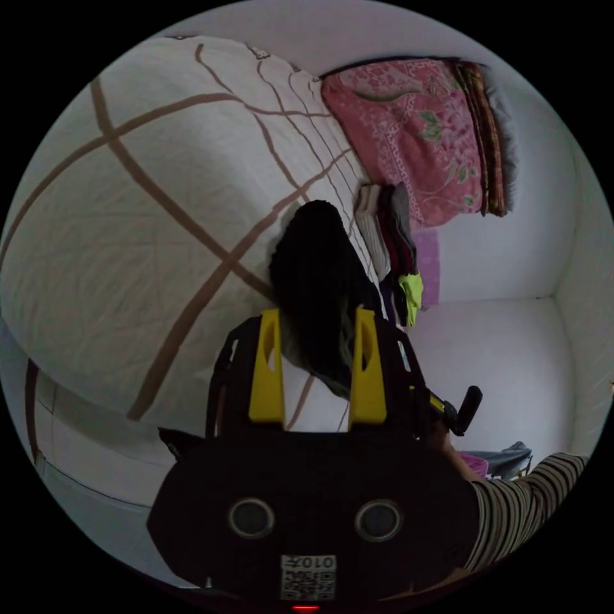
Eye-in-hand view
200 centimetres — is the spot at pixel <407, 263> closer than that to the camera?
yes
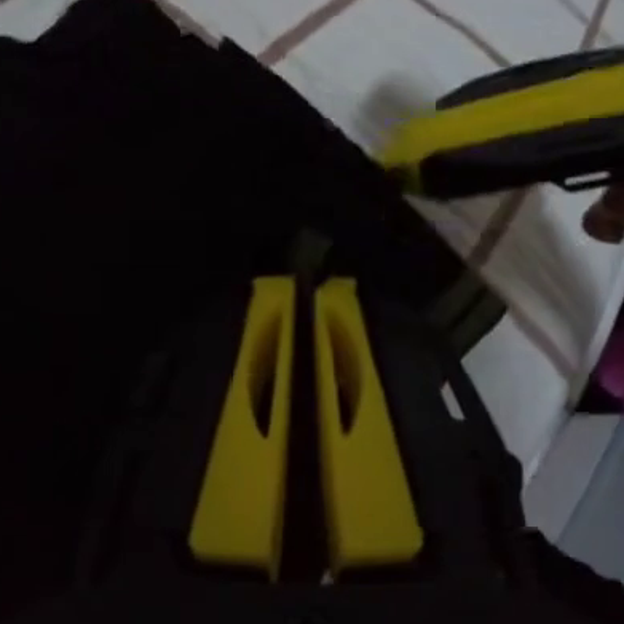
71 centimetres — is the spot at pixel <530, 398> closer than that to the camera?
yes
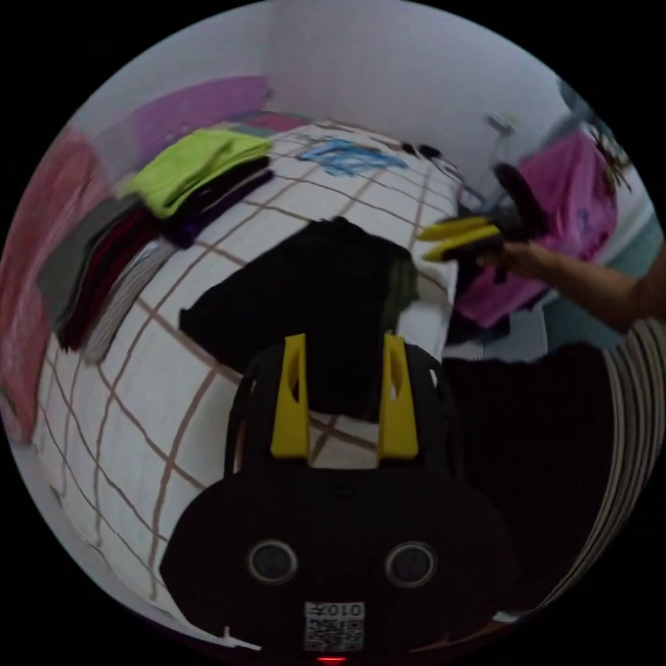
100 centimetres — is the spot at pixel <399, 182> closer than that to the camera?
yes
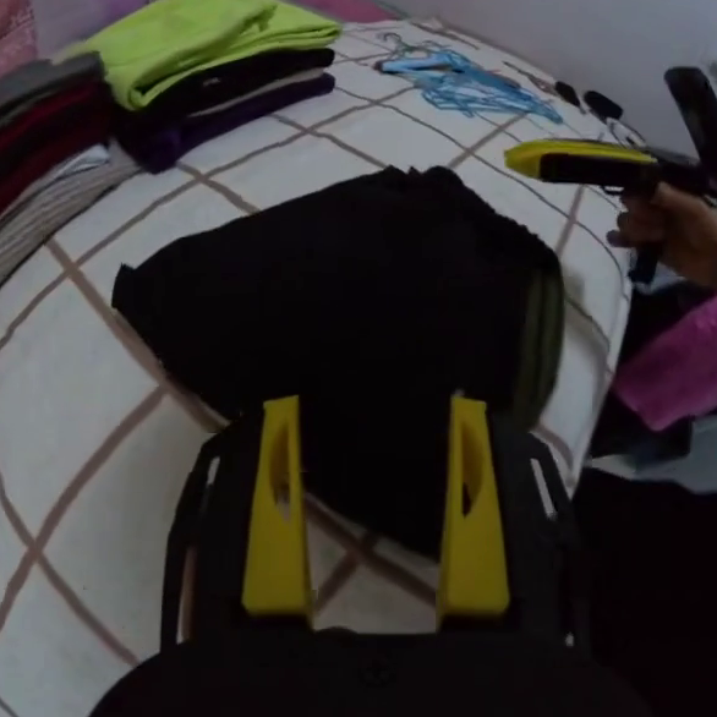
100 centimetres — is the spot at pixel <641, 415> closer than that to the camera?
yes
